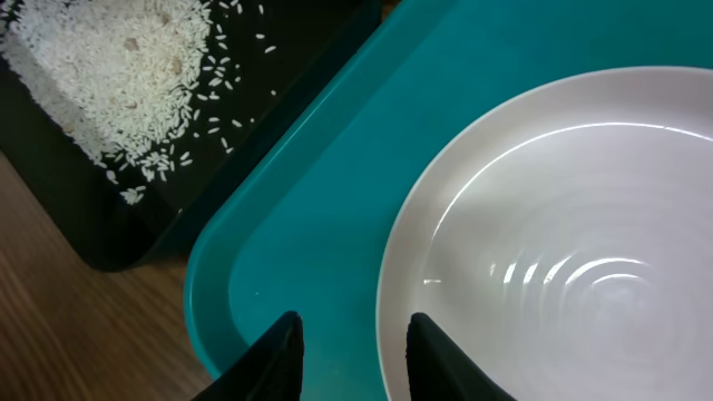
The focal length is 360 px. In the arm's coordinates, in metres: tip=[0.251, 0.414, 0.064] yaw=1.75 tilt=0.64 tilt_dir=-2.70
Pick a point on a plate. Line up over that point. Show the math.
Plate: at (548, 255)
Where the gripper would land: (381, 307)
Gap right in the picture ≈ 0.068 m
Gap up in the picture ≈ 0.022 m
Picture right, in the arm's axes = (cos(yaw), sin(yaw)) = (cos(1.75), sin(1.75)) = (-0.178, 0.984)
Picture up, in the arm's axes = (-sin(yaw), cos(yaw)) = (-0.984, -0.178)
Move = gap right · picture right + gap up · picture up = 0.068 · (-0.178, 0.984) + 0.022 · (-0.984, -0.178) = (-0.034, 0.063) m
Goal = tip + move = (0.251, 0.414) + (-0.034, 0.063) = (0.217, 0.477) m
Length of the move = √((-0.034)² + 0.063²) = 0.072 m
Lined up before moving (within 0.02 m)? 0.072 ≥ 0.02, so no
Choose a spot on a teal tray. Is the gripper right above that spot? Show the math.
Teal tray: at (287, 251)
Where the gripper would land: (381, 307)
Gap right in the picture ≈ -0.046 m
Gap up in the picture ≈ 0.025 m
Picture right, in the arm's axes = (cos(yaw), sin(yaw)) = (cos(1.75), sin(1.75)) = (-0.178, 0.984)
Picture up, in the arm's axes = (-sin(yaw), cos(yaw)) = (-0.984, -0.178)
Move = gap right · picture right + gap up · picture up = -0.046 · (-0.178, 0.984) + 0.025 · (-0.984, -0.178) = (-0.016, -0.050) m
Goal = tip + move = (0.251, 0.414) + (-0.016, -0.050) = (0.235, 0.364) m
Length of the move = √((-0.016)² + (-0.050)²) = 0.052 m
Lined up (within 0.02 m)? 0.052 ≥ 0.02, so no
